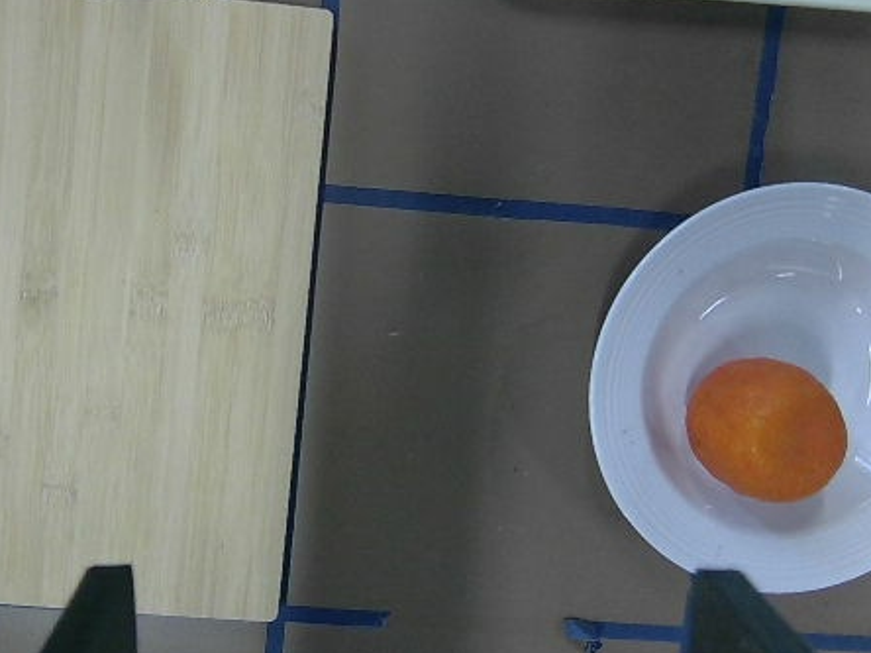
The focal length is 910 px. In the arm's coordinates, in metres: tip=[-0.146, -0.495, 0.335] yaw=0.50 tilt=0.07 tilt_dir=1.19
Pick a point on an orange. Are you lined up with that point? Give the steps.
Orange: pixel (768, 434)
Spot straight below the gripper: (325, 337)
Error right in the picture ≈ 0.214 m
Error up in the picture ≈ -0.044 m
Picture right, in the arm's axes = (cos(yaw), sin(yaw)) = (cos(0.50), sin(0.50)) = (0.878, 0.479)
Picture up, in the arm's axes = (-sin(yaw), cos(yaw)) = (-0.479, 0.878)
Move = error right · picture right + error up · picture up = 0.214 · (0.878, 0.479) + (-0.044) · (-0.479, 0.878) = (0.209, 0.064) m
Goal = tip + move = (-0.146, -0.495) + (0.209, 0.064) = (0.063, -0.431) m
Length of the move = √(0.209² + 0.064²) = 0.219 m
Lined up (within 0.02 m)? 0.219 ≥ 0.02, so no
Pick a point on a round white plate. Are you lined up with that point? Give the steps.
Round white plate: pixel (820, 277)
Spot straight below the gripper: (325, 337)
Error right in the picture ≈ 0.270 m
Error up in the picture ≈ 0.028 m
Picture right, in the arm's axes = (cos(yaw), sin(yaw)) = (cos(0.50), sin(0.50)) = (0.878, 0.479)
Picture up, in the arm's axes = (-sin(yaw), cos(yaw)) = (-0.479, 0.878)
Move = error right · picture right + error up · picture up = 0.270 · (0.878, 0.479) + 0.028 · (-0.479, 0.878) = (0.224, 0.154) m
Goal = tip + move = (-0.146, -0.495) + (0.224, 0.154) = (0.078, -0.341) m
Length of the move = √(0.224² + 0.154²) = 0.272 m
Lined up (within 0.02 m)? 0.272 ≥ 0.02, so no
